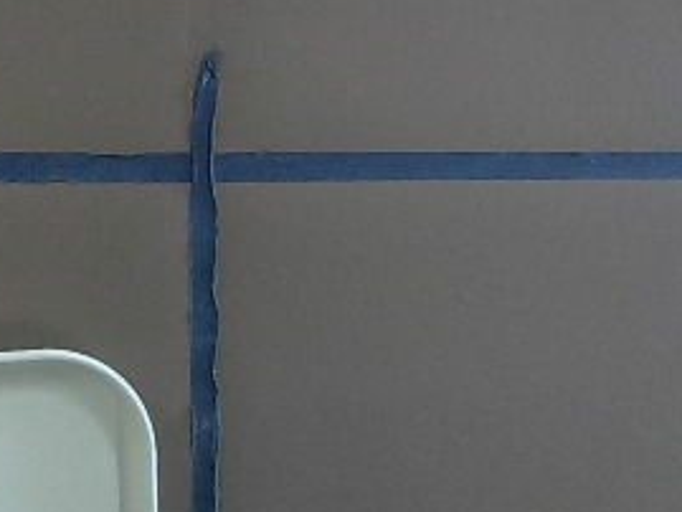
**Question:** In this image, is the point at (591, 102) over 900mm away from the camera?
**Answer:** no

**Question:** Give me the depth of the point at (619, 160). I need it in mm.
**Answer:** I'd estimate 439mm.

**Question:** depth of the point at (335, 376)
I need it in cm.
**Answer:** About 40.9cm.

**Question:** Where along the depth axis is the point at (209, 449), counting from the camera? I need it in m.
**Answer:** It's 0.396m away.

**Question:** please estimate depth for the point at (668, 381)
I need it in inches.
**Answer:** Looks like 17.7in.

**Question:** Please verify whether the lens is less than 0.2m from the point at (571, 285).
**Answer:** no

